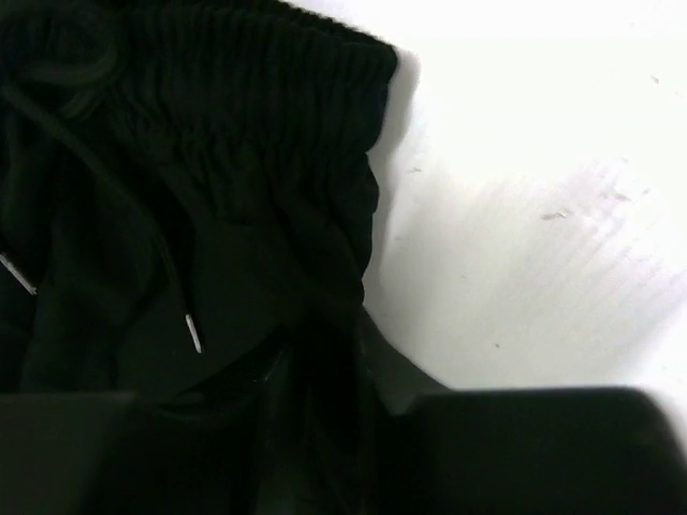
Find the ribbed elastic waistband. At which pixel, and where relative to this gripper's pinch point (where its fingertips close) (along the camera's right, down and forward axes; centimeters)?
(267, 74), offset (-1.7, -7.2, -2.9)

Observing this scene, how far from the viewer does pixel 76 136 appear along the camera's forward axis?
0.140 meters

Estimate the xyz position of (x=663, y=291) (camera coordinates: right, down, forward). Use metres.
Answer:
(0.087, 0.008, 0.115)

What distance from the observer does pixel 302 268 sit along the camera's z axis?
0.134 meters

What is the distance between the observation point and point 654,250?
112 millimetres

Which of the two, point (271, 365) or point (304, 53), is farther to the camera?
point (304, 53)

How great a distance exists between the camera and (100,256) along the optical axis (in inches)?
6.39

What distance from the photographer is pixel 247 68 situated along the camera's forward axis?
0.396 ft

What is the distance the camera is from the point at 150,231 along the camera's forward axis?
5.87 inches

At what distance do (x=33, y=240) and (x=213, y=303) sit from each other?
2.96 inches

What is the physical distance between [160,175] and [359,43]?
7.7 cm

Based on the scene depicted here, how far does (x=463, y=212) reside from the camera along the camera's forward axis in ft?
0.409

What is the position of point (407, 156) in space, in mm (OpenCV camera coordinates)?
(18, -31, 124)

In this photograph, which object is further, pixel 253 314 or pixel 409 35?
pixel 253 314

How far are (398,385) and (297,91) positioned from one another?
8.5cm

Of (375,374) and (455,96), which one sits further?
(455,96)

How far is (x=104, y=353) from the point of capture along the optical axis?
0.183 metres
